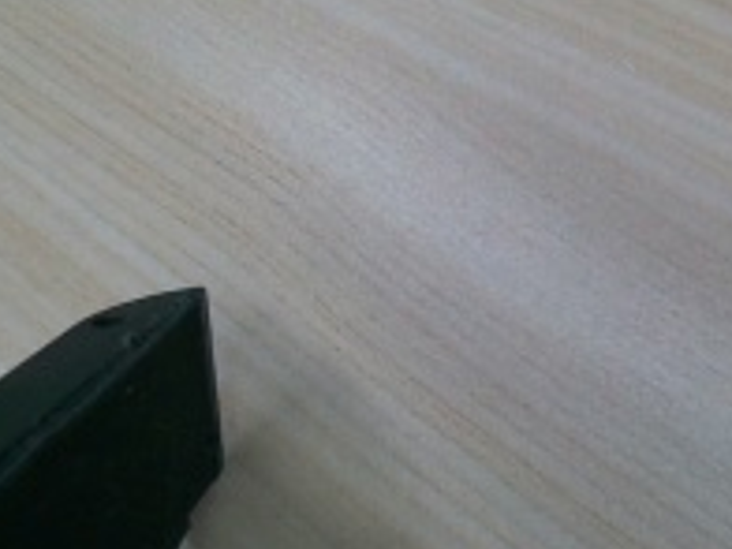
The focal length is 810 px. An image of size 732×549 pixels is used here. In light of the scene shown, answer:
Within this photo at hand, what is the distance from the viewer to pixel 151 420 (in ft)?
0.245

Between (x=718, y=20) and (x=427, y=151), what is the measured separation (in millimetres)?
51

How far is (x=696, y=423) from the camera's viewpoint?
9.5cm

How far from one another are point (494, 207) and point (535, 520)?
0.043 metres

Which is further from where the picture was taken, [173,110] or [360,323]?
[173,110]

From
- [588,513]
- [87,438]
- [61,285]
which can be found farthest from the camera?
[61,285]

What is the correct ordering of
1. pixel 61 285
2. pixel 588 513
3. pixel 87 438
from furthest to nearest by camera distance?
pixel 61 285
pixel 588 513
pixel 87 438

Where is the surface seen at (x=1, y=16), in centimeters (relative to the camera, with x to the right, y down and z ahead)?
(-5.8, -4.2, 14.4)

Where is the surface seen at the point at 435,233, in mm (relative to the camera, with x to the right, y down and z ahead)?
(10, -6, 113)

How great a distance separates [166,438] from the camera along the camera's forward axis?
7.7 centimetres

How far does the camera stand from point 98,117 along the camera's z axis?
0.431ft

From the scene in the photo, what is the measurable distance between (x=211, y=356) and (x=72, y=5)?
8.3cm

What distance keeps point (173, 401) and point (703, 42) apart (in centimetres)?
9.3

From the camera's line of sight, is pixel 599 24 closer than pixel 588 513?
No

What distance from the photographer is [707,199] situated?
0.107 metres

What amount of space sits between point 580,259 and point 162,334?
0.183 ft

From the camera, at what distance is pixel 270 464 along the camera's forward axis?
103 millimetres

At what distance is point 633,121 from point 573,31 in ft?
0.063

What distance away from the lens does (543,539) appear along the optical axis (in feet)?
0.305

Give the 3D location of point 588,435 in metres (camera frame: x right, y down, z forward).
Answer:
(0.027, 0.020, 0.097)

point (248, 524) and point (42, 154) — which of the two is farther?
point (42, 154)

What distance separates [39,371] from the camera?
71 millimetres

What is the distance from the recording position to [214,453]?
103 mm
